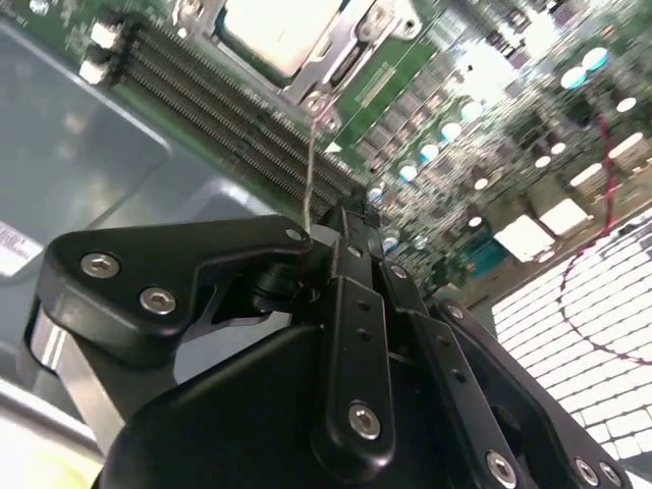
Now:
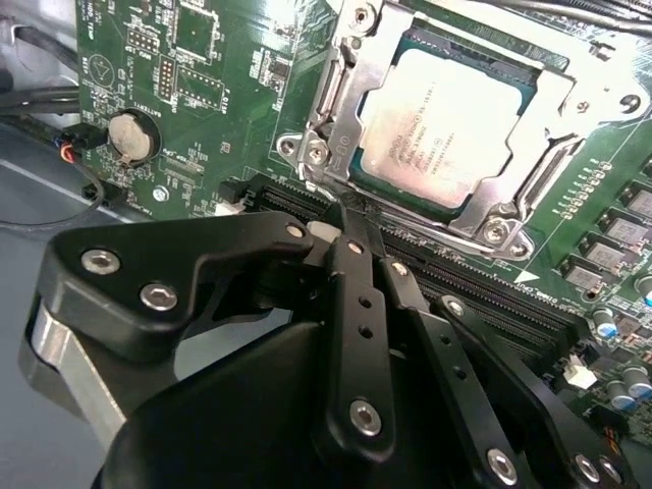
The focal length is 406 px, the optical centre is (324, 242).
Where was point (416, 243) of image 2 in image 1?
[259, 106]
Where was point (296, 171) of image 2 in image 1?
[172, 16]
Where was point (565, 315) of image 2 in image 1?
[354, 183]
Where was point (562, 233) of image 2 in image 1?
[360, 117]
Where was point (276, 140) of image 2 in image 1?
out of view
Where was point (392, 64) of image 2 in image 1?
out of view
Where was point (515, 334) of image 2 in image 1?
[320, 194]
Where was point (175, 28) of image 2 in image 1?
out of view
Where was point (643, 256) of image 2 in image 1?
[405, 145]
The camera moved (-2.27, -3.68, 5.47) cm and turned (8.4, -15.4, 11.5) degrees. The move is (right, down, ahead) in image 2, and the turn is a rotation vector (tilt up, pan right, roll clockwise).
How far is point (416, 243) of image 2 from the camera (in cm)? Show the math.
Match in image 1: (259, 106)
Lens distortion: small
With the camera's turn undone = (259, 106) rotated by (-8.4, 15.4, -11.5) degrees = (350, 175)
Shift in y = 175 - 243 = -68 px
Pixels from centre = 175 - 242 = -67 px
Depth = (focal length * move down - pixels from centre * move ahead) / shift = (406 * (-3.68) - (-67) * 5.47) / (-68) = (-1494.08 - (-366.49)) / (-68) = -1127.59 / (-68) = 16.6 cm
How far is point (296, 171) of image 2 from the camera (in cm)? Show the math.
Match in image 1: (172, 16)
Lens distortion: small
With the camera's turn undone = (172, 16) rotated by (-8.4, 15.4, -11.5) degrees = (262, 120)
Shift in y = 120 - 171 = -51 px
Pixels from centre = 120 - 242 = -122 px
Depth = (focal length * move down - pixels from centre * move ahead) / shift = (406 * (-3.68) - (-122) * 5.47) / (-51) = (-1494.08 - (-667.34)) / (-51) = -826.74 / (-51) = 16.2 cm
